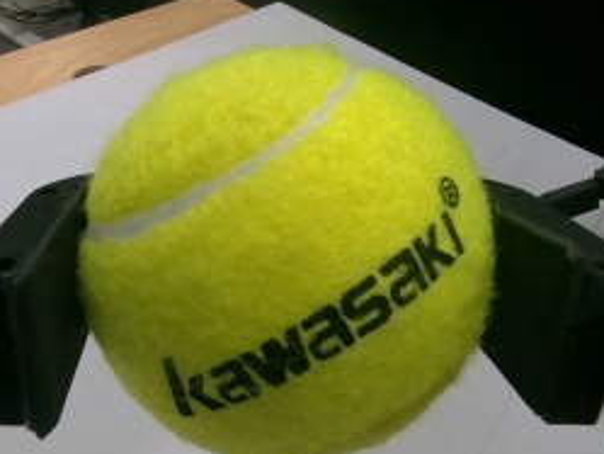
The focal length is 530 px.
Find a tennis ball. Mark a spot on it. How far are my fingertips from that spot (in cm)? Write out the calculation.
Where the fingertips would meet: pixel (263, 234), depth ≈ 10.8 cm
Tennis ball: pixel (287, 243), depth ≈ 5.5 cm
Forward = object depth - fingertip depth = 5.5 - 10.8 = -5.3 cm
Right of the fingertips ≈ 0.0 cm
Down from the fingertips ≈ 0.3 cm
Straight-line distance = sqrt(forward^2 + right^2 + down^2) = sqrt((-5.3)^2 + 0.0^2 + 0.3^2) = 5.3 cm
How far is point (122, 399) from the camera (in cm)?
25.3
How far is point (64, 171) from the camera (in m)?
0.358
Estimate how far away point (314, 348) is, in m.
0.057
